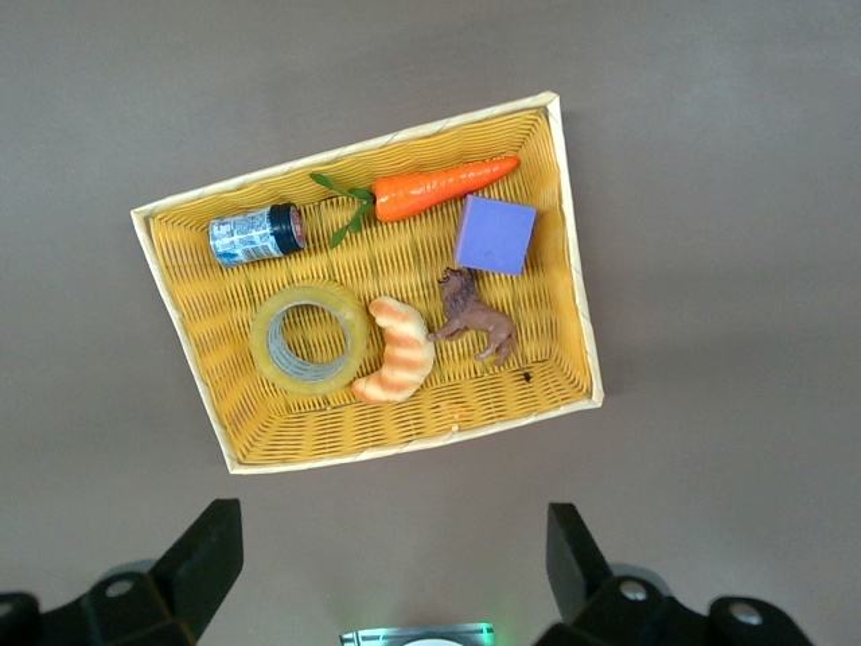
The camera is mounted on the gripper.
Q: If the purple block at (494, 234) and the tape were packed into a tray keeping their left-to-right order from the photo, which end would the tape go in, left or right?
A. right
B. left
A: B. left
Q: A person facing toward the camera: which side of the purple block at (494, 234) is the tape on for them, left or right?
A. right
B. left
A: A. right
